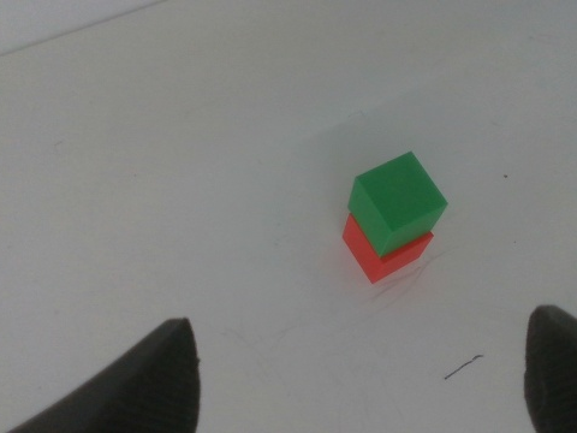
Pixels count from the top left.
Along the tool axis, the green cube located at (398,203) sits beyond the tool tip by 0.26 m.
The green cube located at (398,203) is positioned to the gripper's right.
